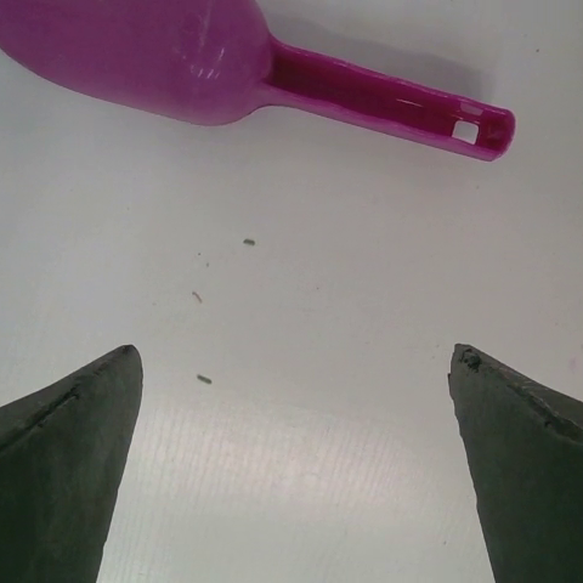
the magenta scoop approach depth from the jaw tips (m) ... 0.109
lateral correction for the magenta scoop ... left
